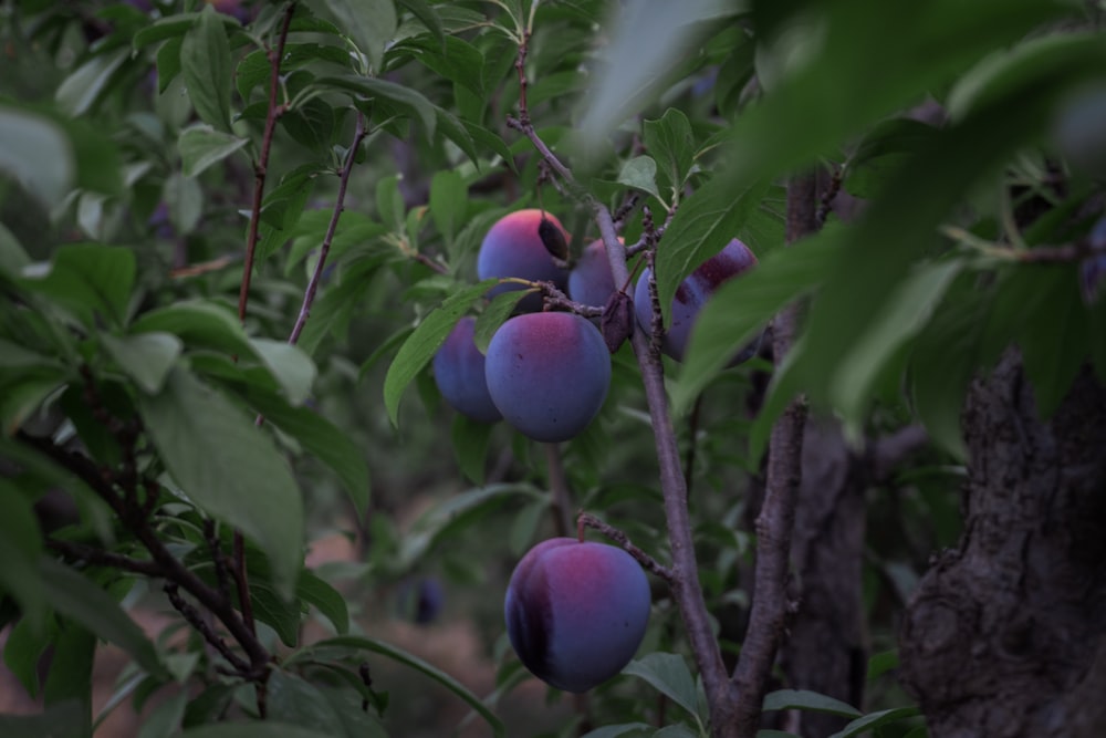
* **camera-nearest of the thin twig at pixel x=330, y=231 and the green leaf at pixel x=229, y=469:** the green leaf
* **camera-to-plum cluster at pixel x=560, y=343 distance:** 602 mm
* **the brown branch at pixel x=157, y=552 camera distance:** 504 mm
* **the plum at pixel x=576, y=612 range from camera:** 589 mm
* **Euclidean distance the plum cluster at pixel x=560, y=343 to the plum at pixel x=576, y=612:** 104 mm
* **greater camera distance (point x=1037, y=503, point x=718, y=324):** point x=1037, y=503
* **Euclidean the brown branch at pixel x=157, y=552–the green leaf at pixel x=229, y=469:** 65 mm
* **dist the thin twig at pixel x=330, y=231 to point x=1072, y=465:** 292 mm
